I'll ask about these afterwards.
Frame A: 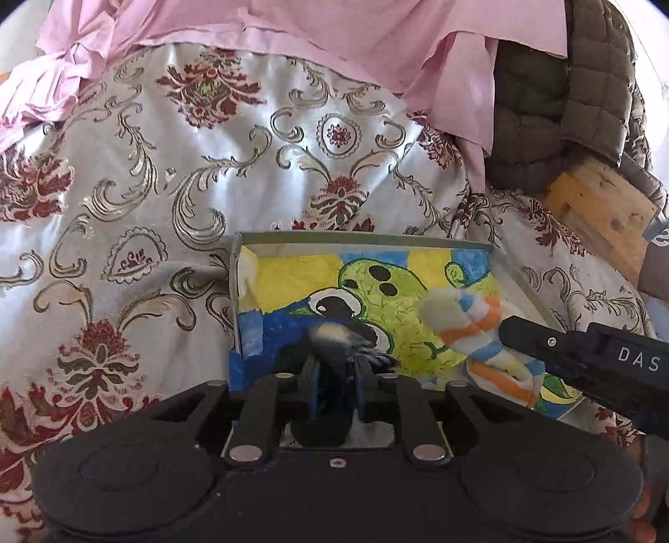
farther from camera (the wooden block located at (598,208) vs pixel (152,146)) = the wooden block located at (598,208)
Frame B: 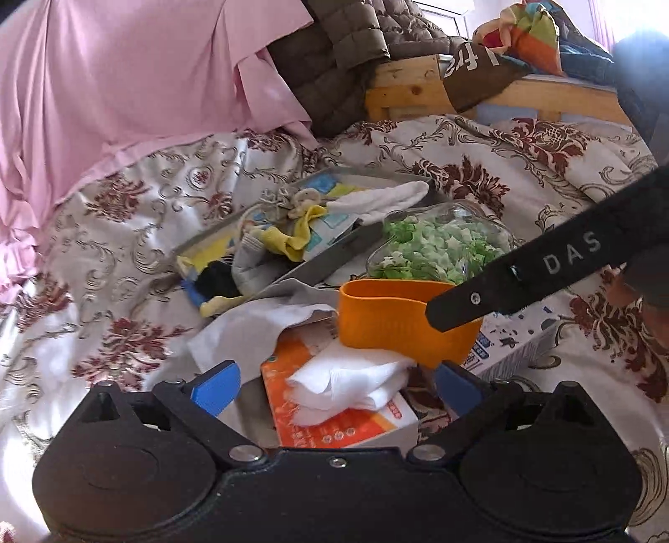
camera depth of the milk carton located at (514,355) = 19.4 cm
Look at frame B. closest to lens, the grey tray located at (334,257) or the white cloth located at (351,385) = the white cloth
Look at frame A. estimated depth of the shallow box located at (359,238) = 33.8 cm
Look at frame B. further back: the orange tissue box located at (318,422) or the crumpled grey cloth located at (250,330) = the crumpled grey cloth
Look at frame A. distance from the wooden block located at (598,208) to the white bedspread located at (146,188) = 70.2 cm
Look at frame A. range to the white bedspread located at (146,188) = 25.5 cm
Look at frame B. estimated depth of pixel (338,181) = 57.9 cm
